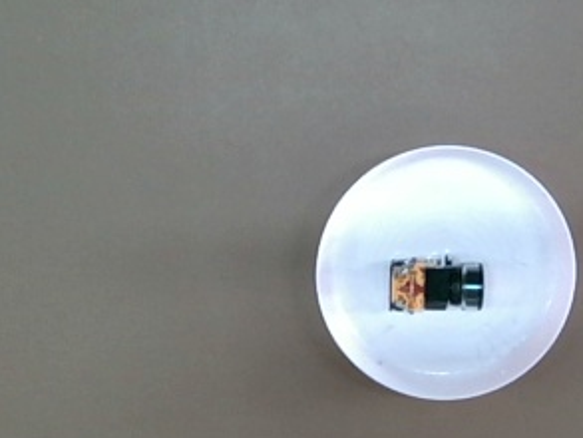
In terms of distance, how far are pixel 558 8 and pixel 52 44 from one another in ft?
1.146

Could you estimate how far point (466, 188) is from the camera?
54.0 cm

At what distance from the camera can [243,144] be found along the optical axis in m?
0.560

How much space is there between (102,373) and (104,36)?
244 mm

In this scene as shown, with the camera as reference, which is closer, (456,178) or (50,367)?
(456,178)

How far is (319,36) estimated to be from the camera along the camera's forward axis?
54.3cm

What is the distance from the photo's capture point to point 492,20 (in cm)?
52.6

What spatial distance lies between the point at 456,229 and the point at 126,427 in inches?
11.48

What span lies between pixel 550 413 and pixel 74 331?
0.362m

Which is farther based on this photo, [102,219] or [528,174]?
[102,219]

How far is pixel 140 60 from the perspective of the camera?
0.561 metres

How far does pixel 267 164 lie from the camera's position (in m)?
0.560

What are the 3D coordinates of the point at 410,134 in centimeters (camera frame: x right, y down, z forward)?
(8.5, -6.0, 54.4)

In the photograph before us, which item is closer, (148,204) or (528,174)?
(528,174)

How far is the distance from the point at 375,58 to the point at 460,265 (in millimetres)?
156

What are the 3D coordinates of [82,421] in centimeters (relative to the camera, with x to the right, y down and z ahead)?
(-15.7, 15.4, 60.3)

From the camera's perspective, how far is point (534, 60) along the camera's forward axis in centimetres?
52.6

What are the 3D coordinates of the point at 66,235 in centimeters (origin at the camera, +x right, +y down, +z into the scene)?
(-16.0, 1.3, 58.5)

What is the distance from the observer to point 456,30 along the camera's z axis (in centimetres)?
53.0

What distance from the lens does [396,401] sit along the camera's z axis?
57.1 centimetres

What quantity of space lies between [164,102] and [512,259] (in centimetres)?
27.1
